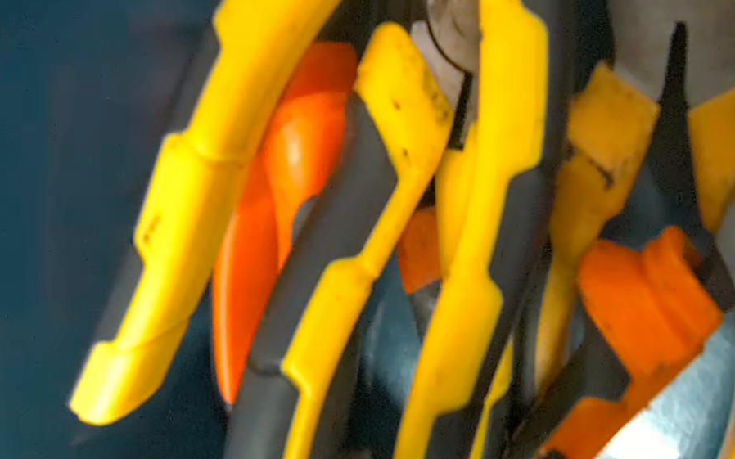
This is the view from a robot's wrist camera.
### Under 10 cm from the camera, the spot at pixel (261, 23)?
yes

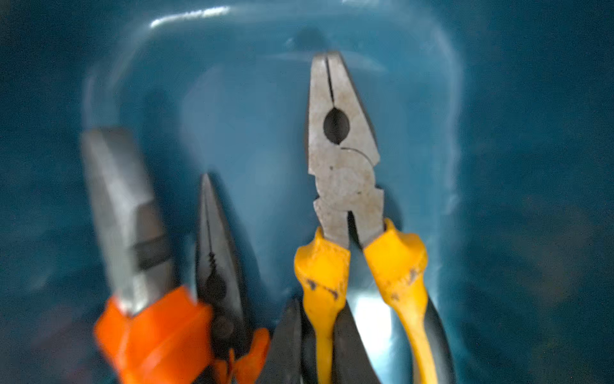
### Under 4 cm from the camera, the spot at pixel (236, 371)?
no

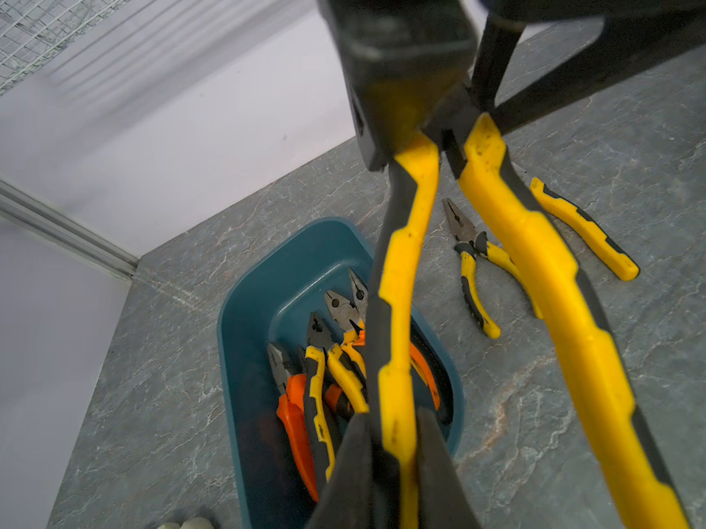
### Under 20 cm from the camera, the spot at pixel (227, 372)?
no

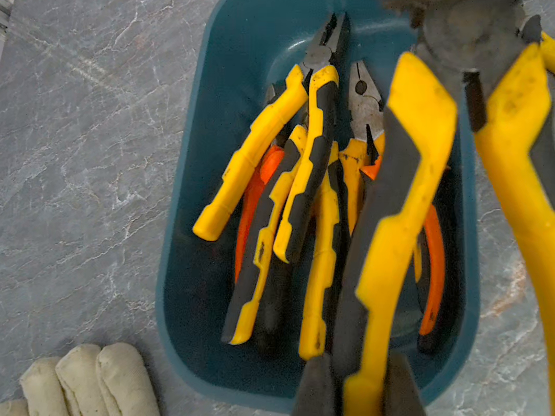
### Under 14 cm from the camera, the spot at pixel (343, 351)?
yes

